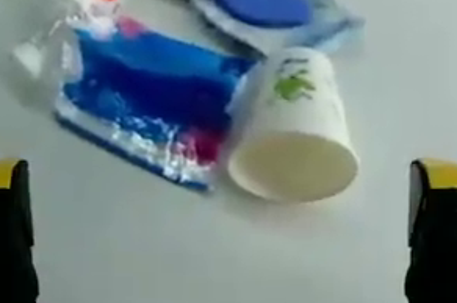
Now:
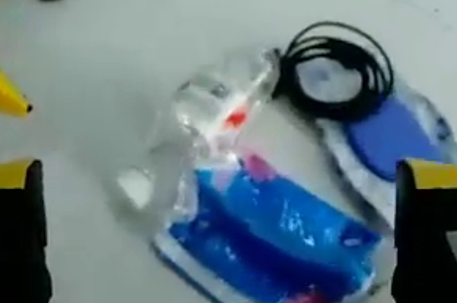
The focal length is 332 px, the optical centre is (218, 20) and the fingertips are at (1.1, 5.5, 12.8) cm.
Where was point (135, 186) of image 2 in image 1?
[29, 56]
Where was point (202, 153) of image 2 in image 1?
[80, 18]
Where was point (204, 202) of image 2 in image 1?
[88, 58]
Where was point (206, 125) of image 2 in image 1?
out of view
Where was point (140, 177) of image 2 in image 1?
[31, 47]
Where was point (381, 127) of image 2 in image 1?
out of view
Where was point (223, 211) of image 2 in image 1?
[105, 59]
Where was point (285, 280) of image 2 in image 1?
[175, 114]
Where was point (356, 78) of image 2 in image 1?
out of view
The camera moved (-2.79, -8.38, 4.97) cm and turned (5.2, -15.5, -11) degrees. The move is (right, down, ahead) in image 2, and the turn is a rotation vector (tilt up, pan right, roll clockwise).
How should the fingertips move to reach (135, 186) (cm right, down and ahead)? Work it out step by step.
In image 1: (29, 56)
Lens distortion: too large to triangulate
Depth by eye ≈ 19.3 cm
Right of the camera ≈ -5.4 cm
Down from the camera ≈ 10.9 cm
Offset = (right, down, depth) - fingertips = (-5.4, 10.9, 19.3) - (1.1, 5.5, 12.8) = (-6.5, 5.4, 6.5) cm
Between the fingers? no
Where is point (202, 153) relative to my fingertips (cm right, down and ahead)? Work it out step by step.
In image 1: (80, 18)
Lens distortion: too large to triangulate
Depth by eye ≈ 21.7 cm
Right of the camera ≈ -1.1 cm
Down from the camera ≈ 9.3 cm
Offset = (right, down, depth) - fingertips = (-1.1, 9.3, 21.7) - (1.1, 5.5, 12.8) = (-2.2, 3.8, 8.9) cm
Between the fingers? no
